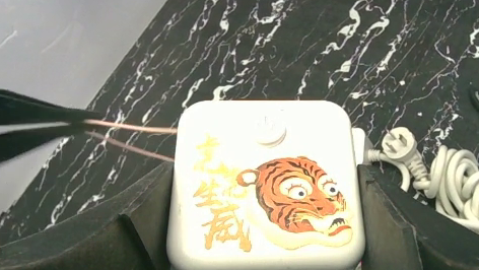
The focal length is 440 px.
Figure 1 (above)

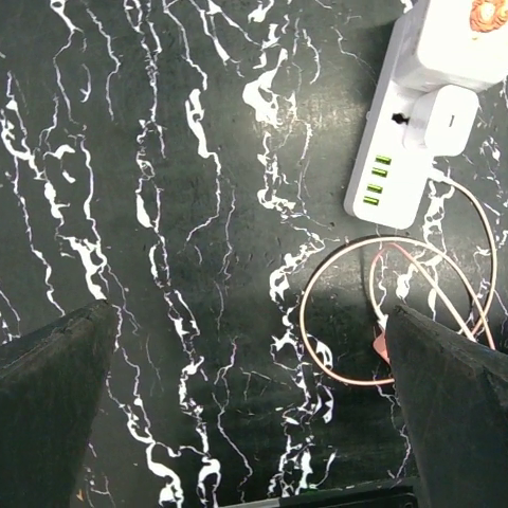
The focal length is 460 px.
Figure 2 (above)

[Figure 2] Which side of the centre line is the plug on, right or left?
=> Right.
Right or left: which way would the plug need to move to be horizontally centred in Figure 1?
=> Left.
